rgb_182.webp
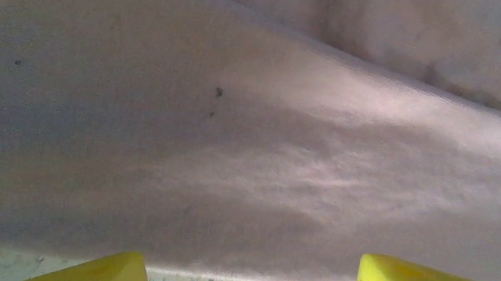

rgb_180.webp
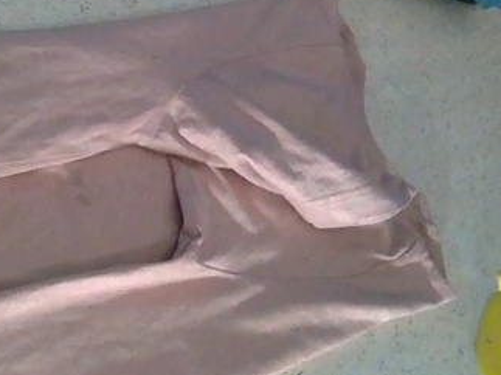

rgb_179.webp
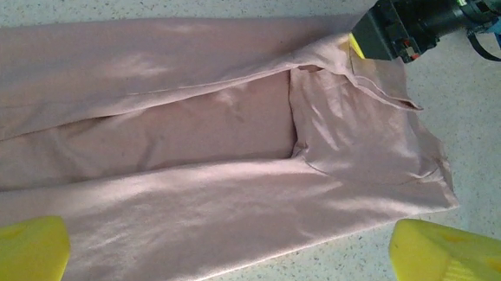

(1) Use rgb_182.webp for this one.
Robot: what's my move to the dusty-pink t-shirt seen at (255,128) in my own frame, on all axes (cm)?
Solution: 0.1 centimetres right, 1.8 centimetres up, 5.4 centimetres forward.
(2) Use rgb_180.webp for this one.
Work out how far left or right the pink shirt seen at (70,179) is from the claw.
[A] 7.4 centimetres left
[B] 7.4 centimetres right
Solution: A
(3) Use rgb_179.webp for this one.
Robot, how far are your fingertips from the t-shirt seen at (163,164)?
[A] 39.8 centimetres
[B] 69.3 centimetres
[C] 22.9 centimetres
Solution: C
